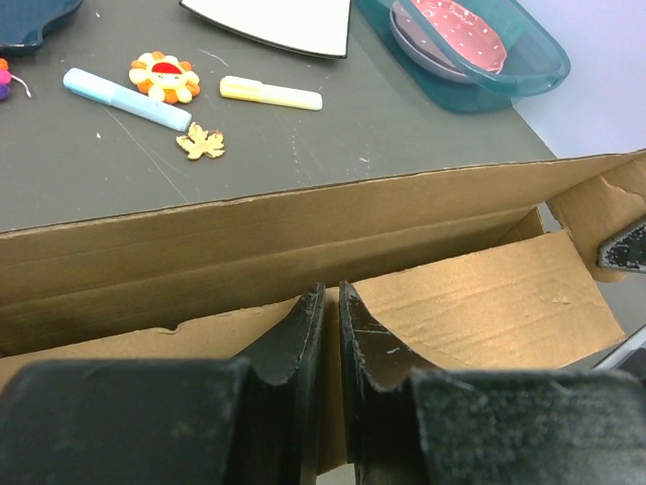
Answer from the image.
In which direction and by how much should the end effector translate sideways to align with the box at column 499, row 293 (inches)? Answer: Right 3.0 in
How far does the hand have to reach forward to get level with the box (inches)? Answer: ~0.6 in
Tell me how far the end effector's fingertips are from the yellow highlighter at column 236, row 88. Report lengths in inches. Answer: ~14.2 in
